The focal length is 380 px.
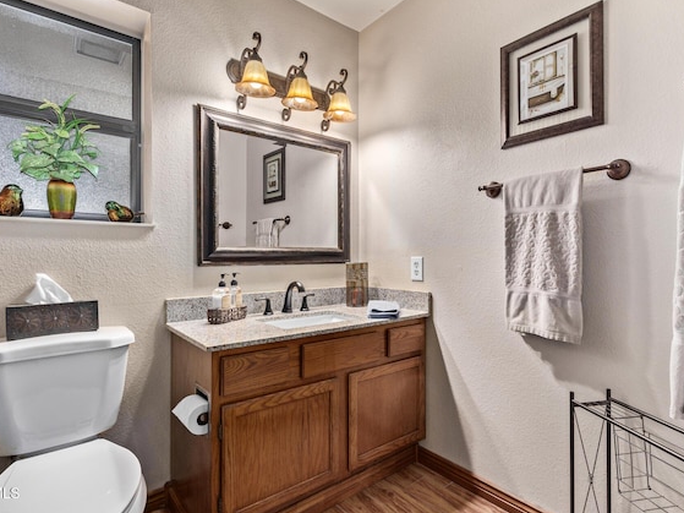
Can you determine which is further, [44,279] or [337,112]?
[337,112]

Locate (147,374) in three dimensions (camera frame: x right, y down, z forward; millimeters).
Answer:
(-873, 526, 1684)

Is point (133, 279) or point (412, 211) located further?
point (412, 211)

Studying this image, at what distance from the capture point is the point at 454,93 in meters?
1.99

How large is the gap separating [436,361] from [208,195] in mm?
1465

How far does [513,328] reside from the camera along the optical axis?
1.67 meters

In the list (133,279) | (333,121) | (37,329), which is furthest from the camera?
(333,121)

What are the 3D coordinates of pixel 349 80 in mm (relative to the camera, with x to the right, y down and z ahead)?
(44, -1142, 2491)

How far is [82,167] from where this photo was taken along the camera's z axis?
1.54m

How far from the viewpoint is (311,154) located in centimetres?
230

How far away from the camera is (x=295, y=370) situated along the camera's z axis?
1.58 m

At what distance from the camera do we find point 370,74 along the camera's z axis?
2.46 meters

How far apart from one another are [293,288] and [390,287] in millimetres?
601

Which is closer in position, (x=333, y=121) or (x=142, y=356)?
(x=142, y=356)

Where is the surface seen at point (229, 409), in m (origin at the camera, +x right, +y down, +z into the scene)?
(-0.42, 0.56, 1.40)

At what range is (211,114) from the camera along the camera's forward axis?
1.86 metres

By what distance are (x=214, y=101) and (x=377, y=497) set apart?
208 cm

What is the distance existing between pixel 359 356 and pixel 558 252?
94 centimetres

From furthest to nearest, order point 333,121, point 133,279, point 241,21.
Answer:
point 333,121, point 241,21, point 133,279

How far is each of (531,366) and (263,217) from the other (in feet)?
4.83

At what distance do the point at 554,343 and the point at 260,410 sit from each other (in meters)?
1.22

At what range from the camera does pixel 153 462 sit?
169cm

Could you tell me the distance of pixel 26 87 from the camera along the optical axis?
1.55 meters
